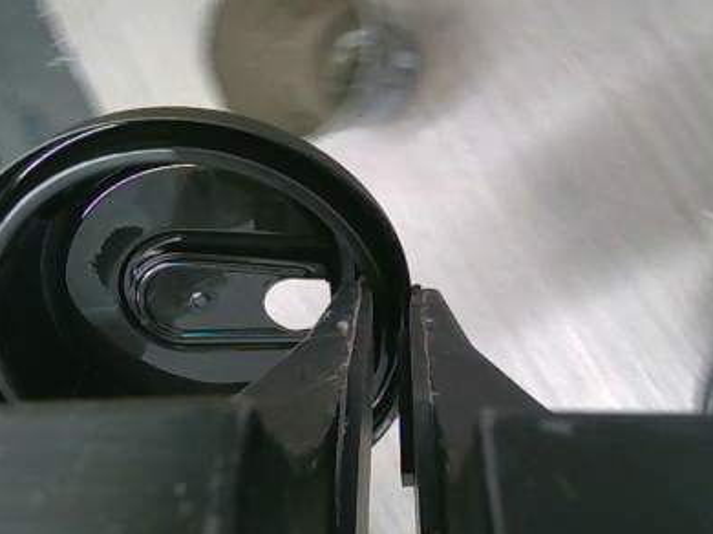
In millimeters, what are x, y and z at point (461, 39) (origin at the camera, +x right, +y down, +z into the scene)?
(56, -122, 373)

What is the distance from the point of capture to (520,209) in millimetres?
373

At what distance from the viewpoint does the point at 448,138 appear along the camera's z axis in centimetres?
38.4

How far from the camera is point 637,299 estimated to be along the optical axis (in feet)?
1.163

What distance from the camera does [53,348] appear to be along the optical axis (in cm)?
15.2

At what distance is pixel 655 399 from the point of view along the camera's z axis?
14.10 inches

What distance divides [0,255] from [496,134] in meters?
0.284

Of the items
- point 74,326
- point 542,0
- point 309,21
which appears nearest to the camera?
point 74,326

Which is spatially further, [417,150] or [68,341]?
[417,150]

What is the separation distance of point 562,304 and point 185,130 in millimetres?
285

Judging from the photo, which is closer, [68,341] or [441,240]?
[68,341]

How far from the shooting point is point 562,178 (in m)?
0.361

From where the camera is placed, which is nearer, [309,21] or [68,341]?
[68,341]

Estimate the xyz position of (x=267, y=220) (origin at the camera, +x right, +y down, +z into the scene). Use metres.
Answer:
(-0.017, -0.009, 0.143)

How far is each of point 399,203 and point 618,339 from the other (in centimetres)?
13.8

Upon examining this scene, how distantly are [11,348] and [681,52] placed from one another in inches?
12.32

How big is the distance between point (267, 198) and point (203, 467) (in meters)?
0.105

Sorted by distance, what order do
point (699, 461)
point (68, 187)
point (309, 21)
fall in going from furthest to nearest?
point (309, 21)
point (68, 187)
point (699, 461)

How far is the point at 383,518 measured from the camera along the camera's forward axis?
1.425ft

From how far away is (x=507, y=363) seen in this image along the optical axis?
1.274 feet

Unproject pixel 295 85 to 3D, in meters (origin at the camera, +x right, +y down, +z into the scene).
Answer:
(-0.032, -0.097, 0.381)

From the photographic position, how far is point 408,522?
0.427 meters
